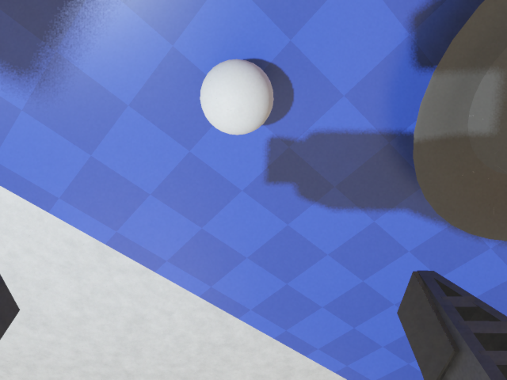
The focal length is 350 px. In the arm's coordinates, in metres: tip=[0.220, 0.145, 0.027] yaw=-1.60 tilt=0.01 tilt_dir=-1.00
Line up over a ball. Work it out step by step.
Ball: pixel (237, 96)
Spot straight below the gripper: (228, 124)
Gap right in the image ≈ 0.006 m
Gap up in the image ≈ 0.014 m
Image right, in the arm's axes = (cos(yaw), sin(yaw)) = (cos(-1.60), sin(-1.60)) = (-0.029, -1.000)
Image up, in the arm's axes = (-sin(yaw), cos(yaw)) = (1.000, -0.029)
Move = gap right × image right + gap up × image up = 0.006 × (-0.029, -1.000) + 0.014 × (1.000, -0.029) = (0.014, -0.006) m
New position = tip + move = (0.220, 0.145) + (0.014, -0.006) = (0.234, 0.139) m
Distance to move = √(0.014² + (-0.006)²) = 0.015 m
Lined up before moving (within 0.02 m)? 0.015 < 0.02, so yes
